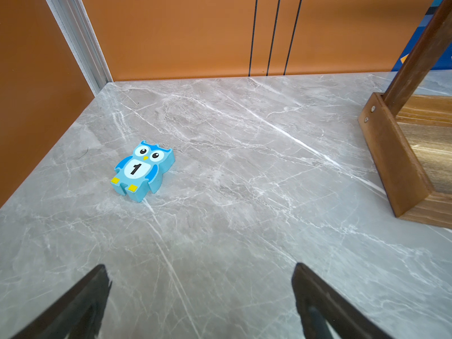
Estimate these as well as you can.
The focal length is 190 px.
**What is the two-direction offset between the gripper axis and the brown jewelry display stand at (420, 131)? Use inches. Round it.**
11 right / 1 up

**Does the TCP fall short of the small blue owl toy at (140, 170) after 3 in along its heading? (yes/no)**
yes

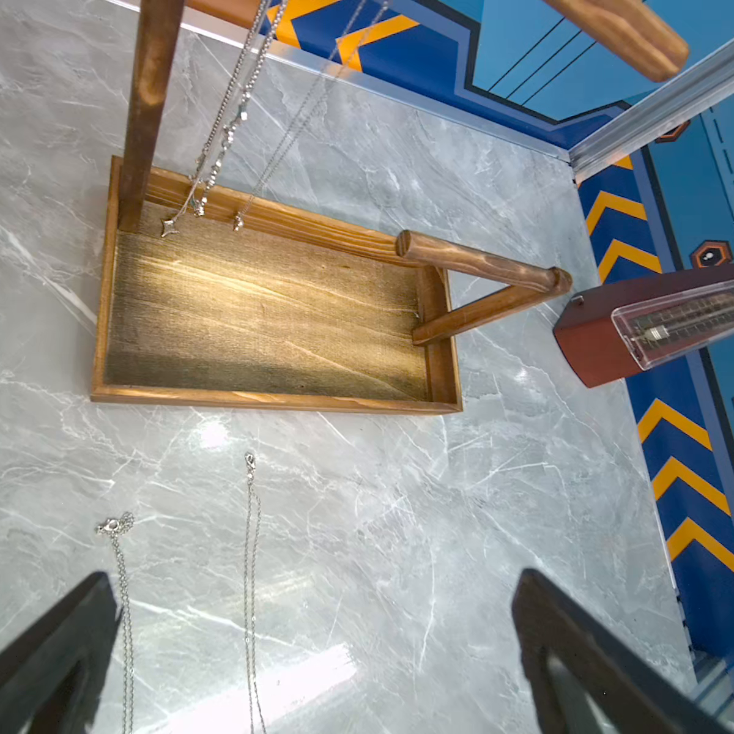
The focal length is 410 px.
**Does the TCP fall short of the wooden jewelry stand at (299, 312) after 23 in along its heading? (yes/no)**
no

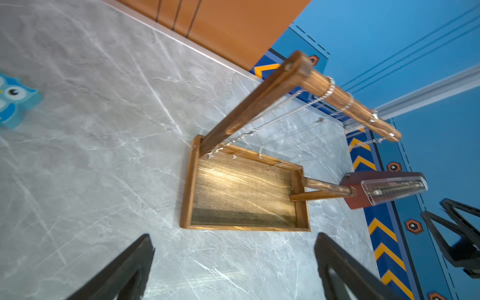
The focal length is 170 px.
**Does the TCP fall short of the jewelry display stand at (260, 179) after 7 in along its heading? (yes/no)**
yes

